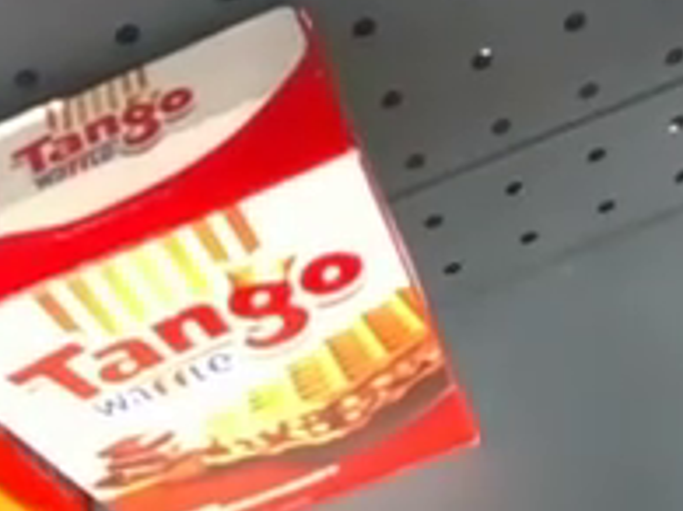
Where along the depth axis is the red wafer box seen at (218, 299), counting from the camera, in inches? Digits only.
9.5
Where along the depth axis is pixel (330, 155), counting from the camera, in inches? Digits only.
8.6
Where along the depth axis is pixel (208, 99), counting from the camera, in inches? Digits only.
9.2
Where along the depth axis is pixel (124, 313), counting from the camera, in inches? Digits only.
9.3
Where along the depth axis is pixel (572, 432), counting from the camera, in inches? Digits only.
12.8
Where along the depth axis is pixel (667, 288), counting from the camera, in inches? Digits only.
13.4
